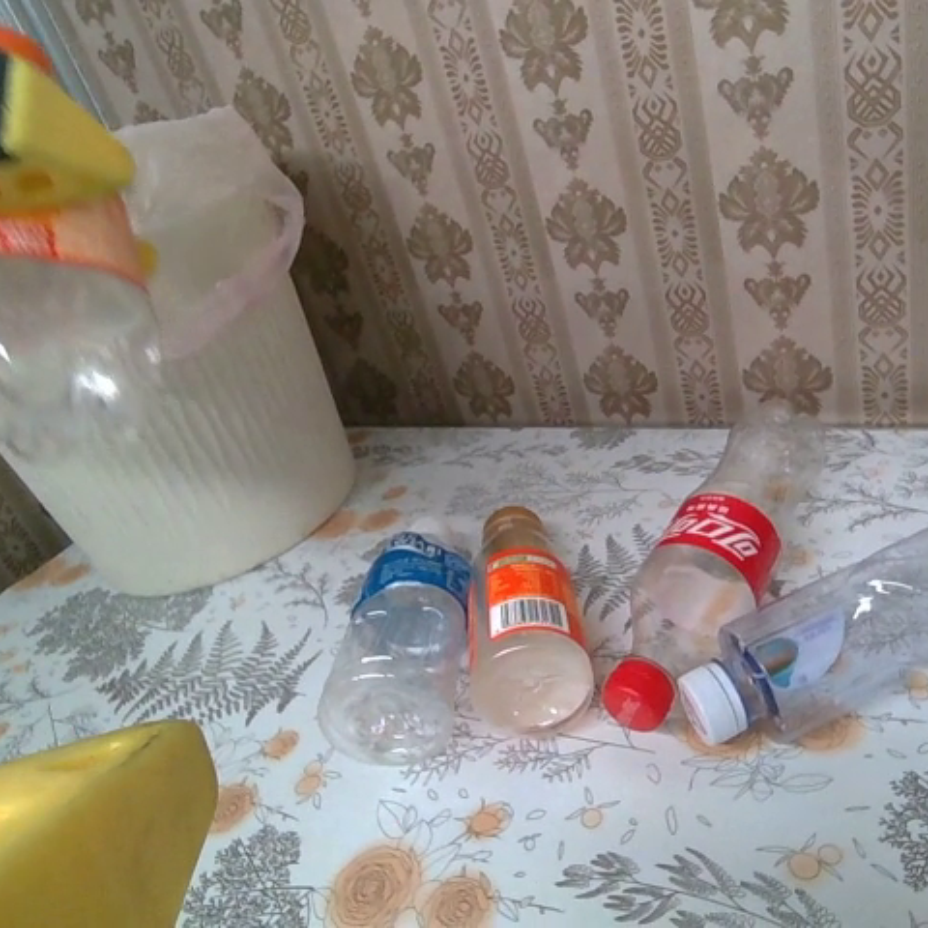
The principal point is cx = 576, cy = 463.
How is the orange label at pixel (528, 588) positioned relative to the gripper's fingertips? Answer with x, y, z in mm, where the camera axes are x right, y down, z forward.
(-25, 26, 282)
